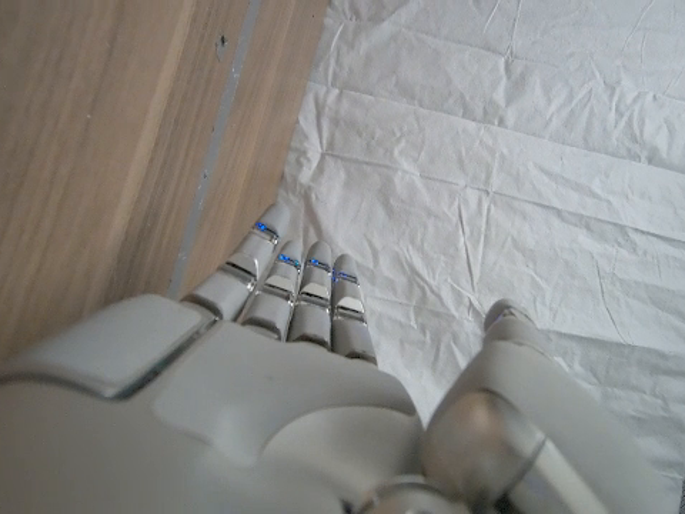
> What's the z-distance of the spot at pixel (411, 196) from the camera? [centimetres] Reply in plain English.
The spot at pixel (411, 196) sits 52.6 centimeters from the camera.
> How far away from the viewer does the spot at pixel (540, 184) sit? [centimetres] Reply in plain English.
The spot at pixel (540, 184) has a depth from the camera of 54.1 centimeters.
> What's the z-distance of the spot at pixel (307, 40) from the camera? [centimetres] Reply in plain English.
The depth of the spot at pixel (307, 40) is 47.4 centimeters.
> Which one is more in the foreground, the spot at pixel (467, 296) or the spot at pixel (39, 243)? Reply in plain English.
Weighing the spot at pixel (467, 296) against the spot at pixel (39, 243) for camera distance, the nearer is the spot at pixel (39, 243).
